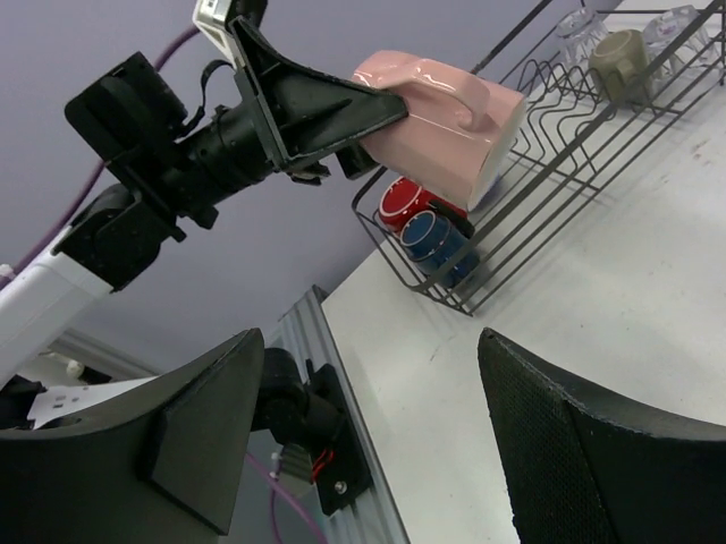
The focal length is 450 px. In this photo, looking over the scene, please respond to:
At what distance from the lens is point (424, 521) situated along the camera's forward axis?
0.42 m

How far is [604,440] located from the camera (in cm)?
6.8

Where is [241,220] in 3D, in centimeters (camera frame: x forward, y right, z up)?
(69.4, -20.4, 9.1)

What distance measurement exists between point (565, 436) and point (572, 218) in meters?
0.47

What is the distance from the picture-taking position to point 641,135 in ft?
1.62

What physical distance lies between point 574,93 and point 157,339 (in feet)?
2.46

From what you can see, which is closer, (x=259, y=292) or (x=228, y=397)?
(x=228, y=397)

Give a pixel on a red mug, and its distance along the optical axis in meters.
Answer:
(399, 204), 0.545 meters

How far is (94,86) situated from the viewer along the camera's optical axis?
282mm

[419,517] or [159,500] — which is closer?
[159,500]

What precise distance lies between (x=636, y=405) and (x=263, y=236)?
67.9 centimetres

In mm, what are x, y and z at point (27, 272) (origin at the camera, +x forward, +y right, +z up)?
(337, -263, 5)

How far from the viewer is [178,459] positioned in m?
0.09

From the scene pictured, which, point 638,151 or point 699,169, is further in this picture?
point 638,151

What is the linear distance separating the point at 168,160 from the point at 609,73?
46.6cm

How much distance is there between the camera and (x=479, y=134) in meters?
0.26

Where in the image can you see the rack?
(567, 159)

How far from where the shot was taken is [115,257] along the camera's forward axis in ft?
1.12

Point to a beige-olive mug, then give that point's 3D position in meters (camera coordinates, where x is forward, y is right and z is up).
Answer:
(618, 51), at (0.475, 0.266, 0.245)

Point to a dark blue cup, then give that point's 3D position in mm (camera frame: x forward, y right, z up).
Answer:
(437, 240), at (485, 71, 41)

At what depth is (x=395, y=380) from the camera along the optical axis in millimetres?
547
